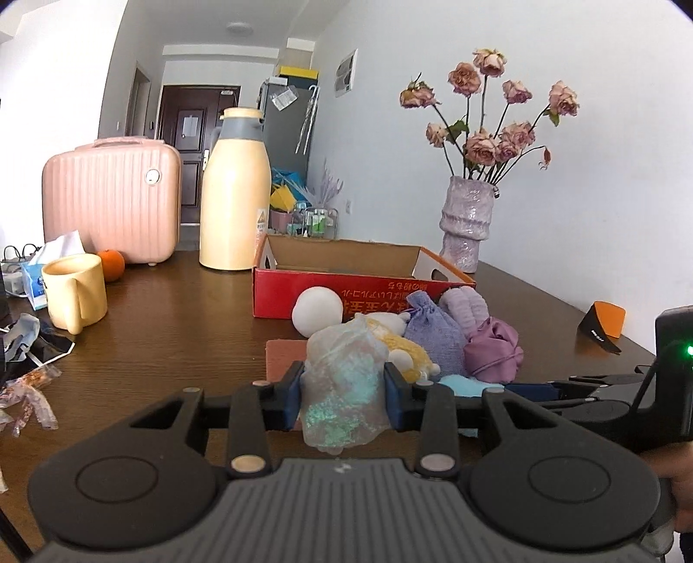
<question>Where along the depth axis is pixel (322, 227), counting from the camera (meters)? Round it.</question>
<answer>2.18 metres.</answer>
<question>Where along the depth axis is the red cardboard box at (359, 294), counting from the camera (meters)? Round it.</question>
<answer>0.44 metres.</answer>
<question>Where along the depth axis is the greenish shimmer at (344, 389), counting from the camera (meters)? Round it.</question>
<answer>0.12 metres.</answer>
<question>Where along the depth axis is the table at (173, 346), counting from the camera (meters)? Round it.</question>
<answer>0.33 metres.</answer>
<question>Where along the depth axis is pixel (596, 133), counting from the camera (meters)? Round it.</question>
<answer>0.55 metres.</answer>
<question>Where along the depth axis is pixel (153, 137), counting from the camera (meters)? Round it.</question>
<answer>3.59 metres.</answer>
